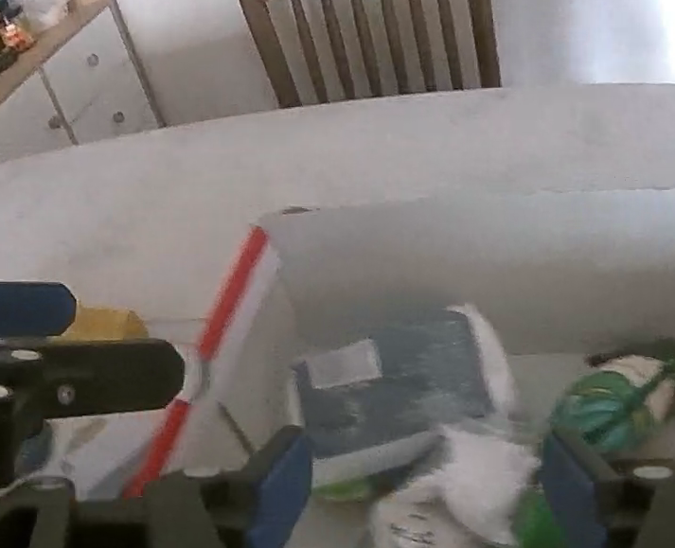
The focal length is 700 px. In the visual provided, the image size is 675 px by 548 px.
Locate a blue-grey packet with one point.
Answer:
(399, 380)

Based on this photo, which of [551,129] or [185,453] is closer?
[185,453]

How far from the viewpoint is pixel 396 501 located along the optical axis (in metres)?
0.302

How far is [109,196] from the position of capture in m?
0.705

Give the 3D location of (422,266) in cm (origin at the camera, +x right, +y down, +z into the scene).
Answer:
(4.5, -0.4, 37.3)

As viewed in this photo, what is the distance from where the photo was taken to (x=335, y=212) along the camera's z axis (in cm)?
36.5

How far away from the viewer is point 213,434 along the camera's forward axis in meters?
0.317

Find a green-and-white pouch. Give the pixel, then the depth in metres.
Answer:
[612, 399], 0.267 metres

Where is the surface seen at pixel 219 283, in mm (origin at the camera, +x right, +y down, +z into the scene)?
(-91, 7, 537)

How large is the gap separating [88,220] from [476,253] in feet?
1.498

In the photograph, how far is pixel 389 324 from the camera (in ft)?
1.325

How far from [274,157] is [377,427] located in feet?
1.265

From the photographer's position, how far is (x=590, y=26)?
4.084 ft

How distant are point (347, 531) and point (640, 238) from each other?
0.688 feet

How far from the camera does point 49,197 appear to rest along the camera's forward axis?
2.457 ft

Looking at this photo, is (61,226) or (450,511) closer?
(450,511)

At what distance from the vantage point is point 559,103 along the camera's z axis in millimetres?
598

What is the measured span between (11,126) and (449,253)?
3.242 feet

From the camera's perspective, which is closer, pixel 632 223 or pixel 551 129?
pixel 632 223
